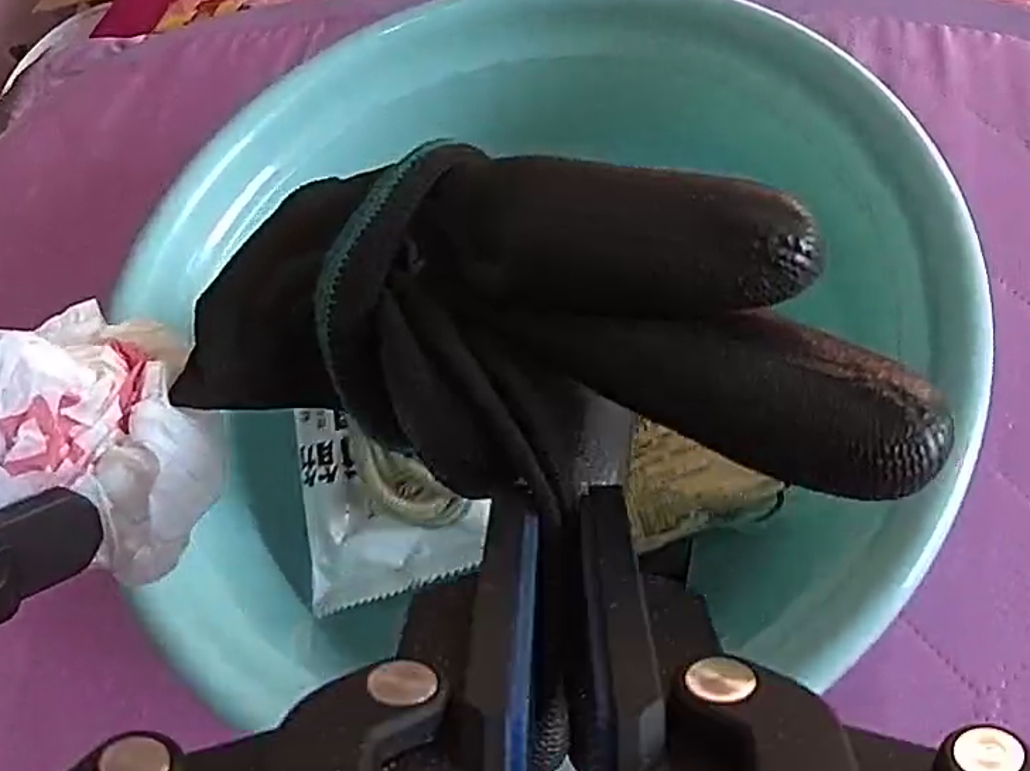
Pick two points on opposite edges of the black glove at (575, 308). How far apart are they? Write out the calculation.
Physical size: about 5.3 cm
Opposite edges: (549, 519), (594, 163)
Size in the image = sqrt((594 - 549)^2 + (519 - 163)^2) = 359 px
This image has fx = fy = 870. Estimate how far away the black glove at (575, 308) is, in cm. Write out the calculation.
Distance from the camera = focal length * physical size / size in the image = 870 * 5.3 / 359 = 12.8 cm
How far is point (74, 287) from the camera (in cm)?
39.8
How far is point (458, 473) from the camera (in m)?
0.131
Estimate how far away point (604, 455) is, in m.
0.125
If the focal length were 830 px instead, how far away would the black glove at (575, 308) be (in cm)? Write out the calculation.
Distance from the camera = focal length * physical size / size in the image = 830 * 5.3 / 359 = 12.3 cm
